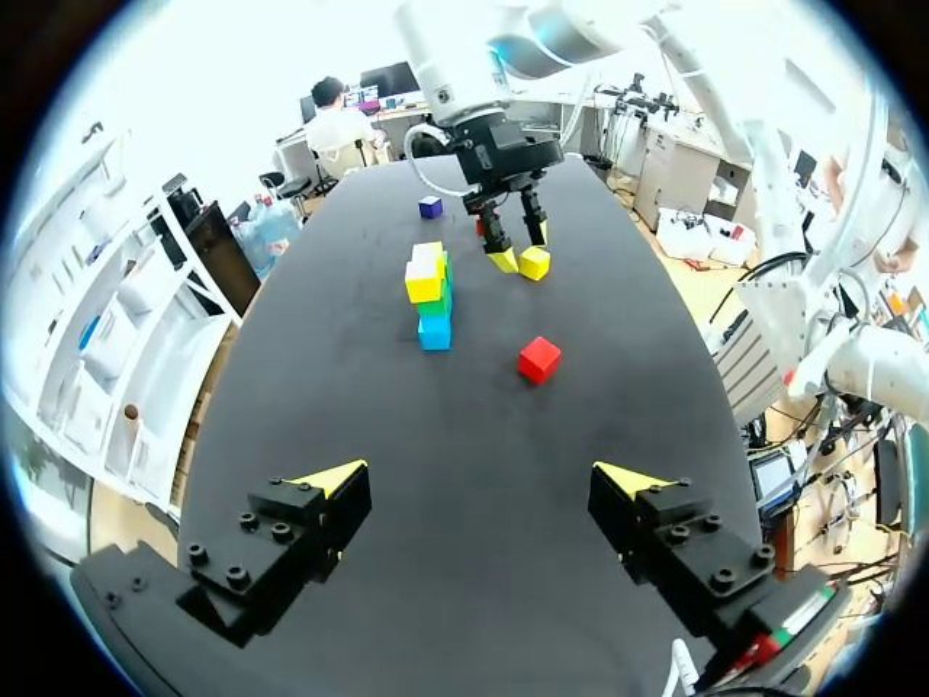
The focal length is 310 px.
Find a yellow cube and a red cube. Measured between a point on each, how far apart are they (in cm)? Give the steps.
Yellow cube: pixel (424, 283), depth ≈ 28.1 cm
Red cube: pixel (540, 359), depth ≈ 29.1 cm
Difference across the image ≈ 13.2 cm
Depth difference = 29.1 − 28.1 = 1.0 cm
Total distance = √(difference across the image² + depth difference²) = √(13.2² + 1.0²) = 13.2 cm
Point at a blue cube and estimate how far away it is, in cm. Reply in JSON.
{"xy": [430, 206], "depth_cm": 49.1}
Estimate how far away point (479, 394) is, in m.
0.30
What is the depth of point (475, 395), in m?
0.30
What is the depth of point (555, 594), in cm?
18.7
